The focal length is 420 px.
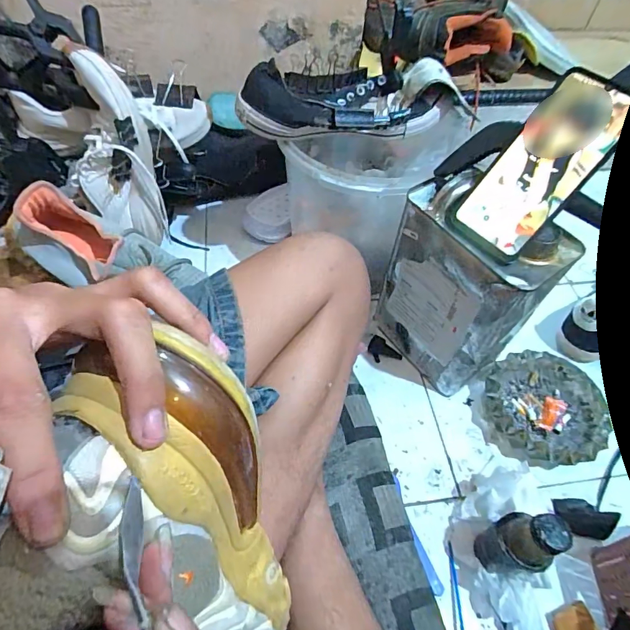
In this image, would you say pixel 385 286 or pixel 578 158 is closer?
pixel 578 158

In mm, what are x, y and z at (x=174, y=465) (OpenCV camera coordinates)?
(-56, 60, 166)

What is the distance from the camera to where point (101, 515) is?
0.150 m

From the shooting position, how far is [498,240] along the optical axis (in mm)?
400

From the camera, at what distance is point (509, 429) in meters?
0.507

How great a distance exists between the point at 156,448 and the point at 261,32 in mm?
804

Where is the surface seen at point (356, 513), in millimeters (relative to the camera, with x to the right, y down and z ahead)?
(44, 210, 445)

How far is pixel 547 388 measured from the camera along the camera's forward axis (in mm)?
566

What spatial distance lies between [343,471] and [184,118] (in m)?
0.532

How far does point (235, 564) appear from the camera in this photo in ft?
0.777

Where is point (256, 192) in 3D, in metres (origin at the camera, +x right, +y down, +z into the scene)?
(-0.107, -0.225, 0.768)

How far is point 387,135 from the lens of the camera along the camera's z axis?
532 mm

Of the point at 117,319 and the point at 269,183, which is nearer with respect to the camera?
the point at 117,319

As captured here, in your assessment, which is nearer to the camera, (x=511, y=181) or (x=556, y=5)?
(x=511, y=181)

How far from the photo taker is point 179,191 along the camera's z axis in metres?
0.693

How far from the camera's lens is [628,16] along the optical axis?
0.945 metres

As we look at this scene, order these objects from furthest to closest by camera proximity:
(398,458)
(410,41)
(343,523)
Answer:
(410,41), (398,458), (343,523)

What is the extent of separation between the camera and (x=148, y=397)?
156 millimetres

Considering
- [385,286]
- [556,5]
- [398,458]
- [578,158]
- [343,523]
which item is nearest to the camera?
[578,158]

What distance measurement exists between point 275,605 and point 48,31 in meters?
0.623

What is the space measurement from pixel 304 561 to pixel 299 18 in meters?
0.822

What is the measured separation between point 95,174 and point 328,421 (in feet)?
1.393

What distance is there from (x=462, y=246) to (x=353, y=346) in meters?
0.149
